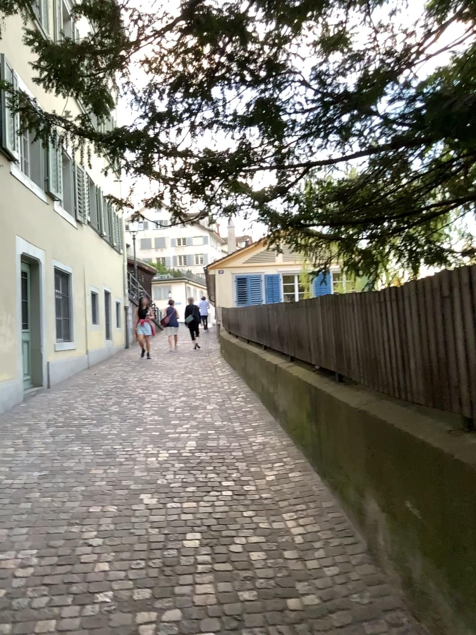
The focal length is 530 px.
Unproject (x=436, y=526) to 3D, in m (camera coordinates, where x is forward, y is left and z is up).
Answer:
(1.98, -0.75, -0.81)

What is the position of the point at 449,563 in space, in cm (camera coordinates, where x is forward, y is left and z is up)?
(191, -77, -91)

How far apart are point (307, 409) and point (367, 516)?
1.49 m

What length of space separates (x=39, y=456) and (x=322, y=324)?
2743 mm

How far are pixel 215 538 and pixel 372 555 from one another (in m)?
0.93

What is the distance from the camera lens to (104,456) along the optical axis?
15.5 feet

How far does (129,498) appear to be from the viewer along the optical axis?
3.78 meters

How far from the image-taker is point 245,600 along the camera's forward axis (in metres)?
2.51

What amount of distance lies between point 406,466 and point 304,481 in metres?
1.81

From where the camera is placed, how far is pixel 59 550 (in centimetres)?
299

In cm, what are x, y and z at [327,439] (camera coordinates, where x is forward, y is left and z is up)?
(372, -64, -91)

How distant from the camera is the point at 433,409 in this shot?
92.3 inches

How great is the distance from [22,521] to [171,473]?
123 centimetres

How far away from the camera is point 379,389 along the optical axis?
3037mm

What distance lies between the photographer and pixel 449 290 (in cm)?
216

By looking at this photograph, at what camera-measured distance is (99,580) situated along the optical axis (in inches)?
106

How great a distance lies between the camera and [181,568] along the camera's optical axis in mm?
2814
